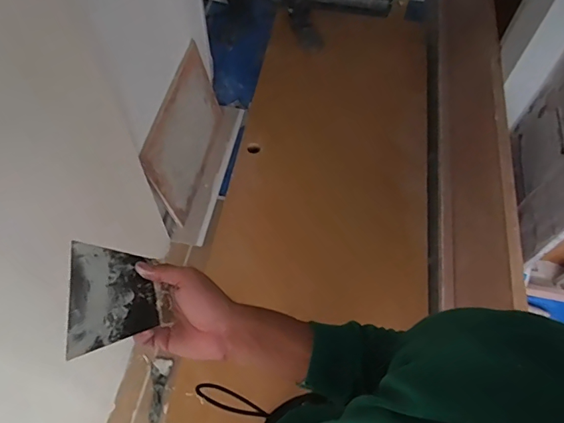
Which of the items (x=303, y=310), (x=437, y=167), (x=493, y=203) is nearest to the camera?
(x=493, y=203)

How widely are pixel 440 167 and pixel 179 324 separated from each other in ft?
4.994

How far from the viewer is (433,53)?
2.067 meters

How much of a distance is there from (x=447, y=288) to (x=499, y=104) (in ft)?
2.182

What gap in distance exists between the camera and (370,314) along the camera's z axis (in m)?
1.479

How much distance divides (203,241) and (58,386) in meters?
0.705

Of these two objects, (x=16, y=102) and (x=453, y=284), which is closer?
(x=16, y=102)

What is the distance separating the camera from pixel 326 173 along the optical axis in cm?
172.2

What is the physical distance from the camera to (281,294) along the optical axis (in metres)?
1.532

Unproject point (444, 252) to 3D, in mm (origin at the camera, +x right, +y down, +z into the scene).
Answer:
(574, 144, 1594)

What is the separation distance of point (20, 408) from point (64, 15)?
988 millimetres

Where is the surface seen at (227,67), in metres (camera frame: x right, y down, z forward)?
(-0.261, -0.693, 2.173)

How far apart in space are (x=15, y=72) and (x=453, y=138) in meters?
1.457

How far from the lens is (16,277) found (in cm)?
88.7

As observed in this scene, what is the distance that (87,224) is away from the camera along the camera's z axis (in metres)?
1.024

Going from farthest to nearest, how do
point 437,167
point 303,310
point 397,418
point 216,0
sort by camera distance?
point 216,0 > point 437,167 > point 303,310 > point 397,418

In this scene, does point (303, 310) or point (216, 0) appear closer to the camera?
point (303, 310)

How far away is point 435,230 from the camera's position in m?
1.665

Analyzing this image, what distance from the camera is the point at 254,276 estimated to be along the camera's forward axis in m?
1.535

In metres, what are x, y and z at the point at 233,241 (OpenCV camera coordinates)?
(-0.171, 0.106, 1.580)

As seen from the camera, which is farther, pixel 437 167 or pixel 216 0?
pixel 216 0

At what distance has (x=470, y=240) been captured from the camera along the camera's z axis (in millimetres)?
1486

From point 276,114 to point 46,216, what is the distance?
1.313 meters
